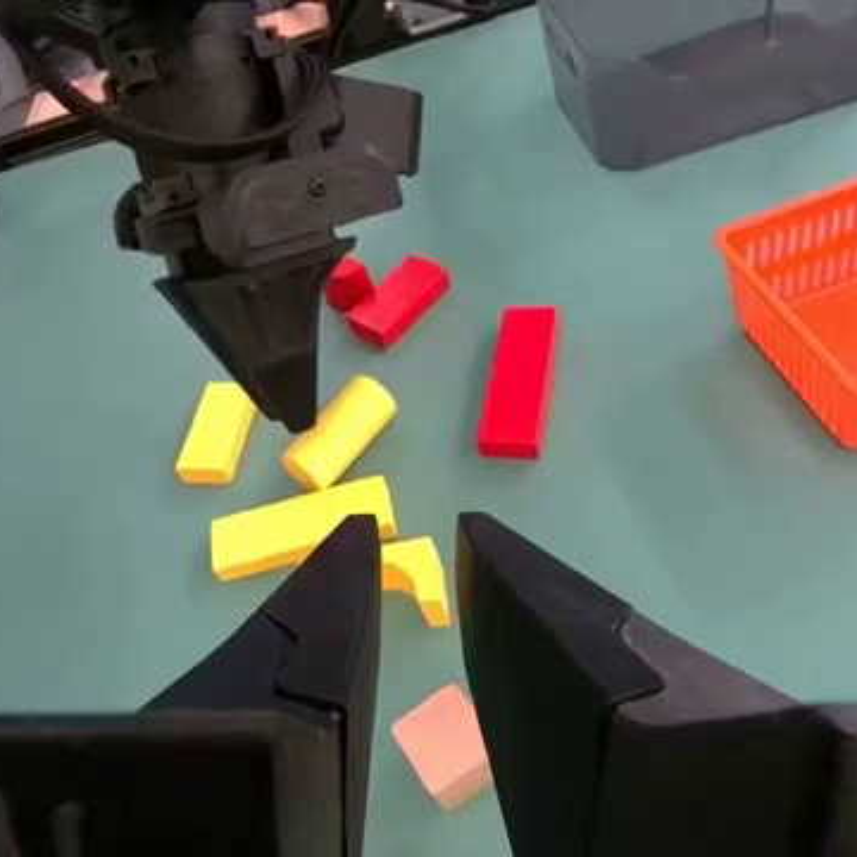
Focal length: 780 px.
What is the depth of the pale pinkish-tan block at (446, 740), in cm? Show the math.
Actual size ≈ 3.9 cm
Edges: (423, 702), (478, 794)
Apparent size = √((478 − 423)² + (794 − 702)²) = 107 px
Depth = focal length × actual size ÷ apparent size = 780 × 3.9 ÷ 107 = 28.4 cm
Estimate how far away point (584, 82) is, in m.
0.46
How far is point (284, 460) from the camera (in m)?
0.39
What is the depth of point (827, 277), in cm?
38.1
